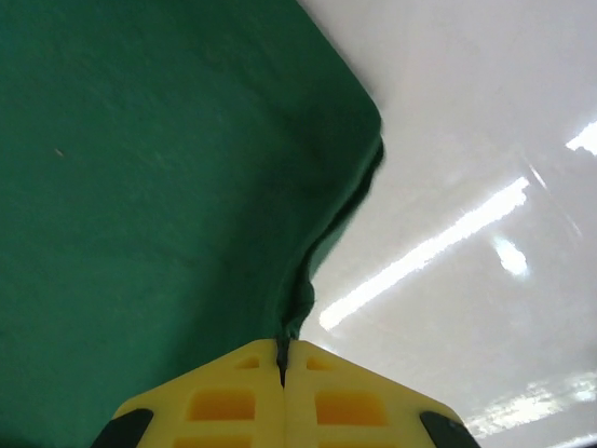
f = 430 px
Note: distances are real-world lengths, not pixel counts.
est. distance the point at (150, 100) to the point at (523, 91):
0.160 m.
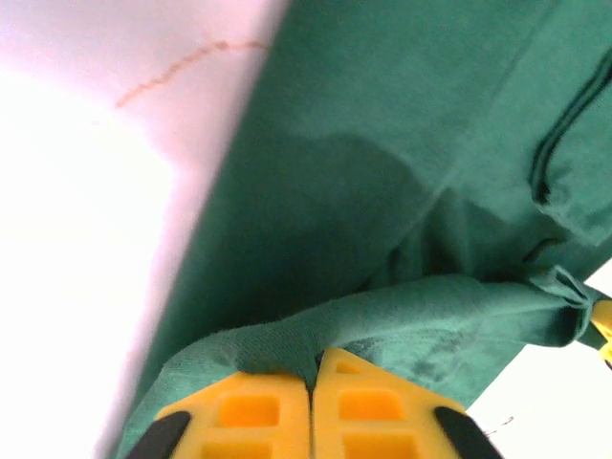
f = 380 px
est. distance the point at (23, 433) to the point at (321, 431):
0.136 m.
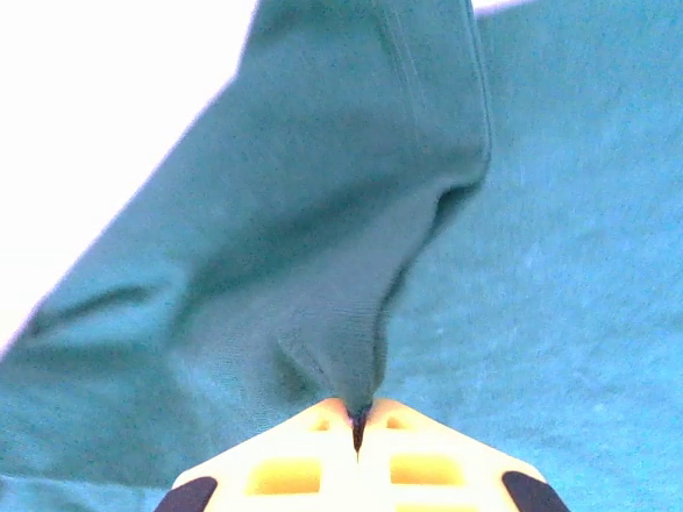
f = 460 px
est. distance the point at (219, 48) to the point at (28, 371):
0.159 m.
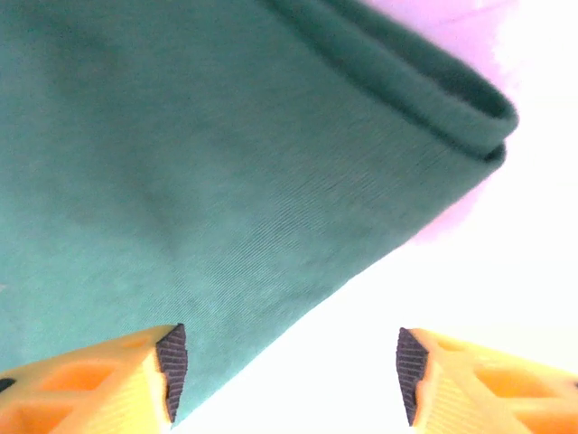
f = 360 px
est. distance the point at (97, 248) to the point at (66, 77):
0.055 m.
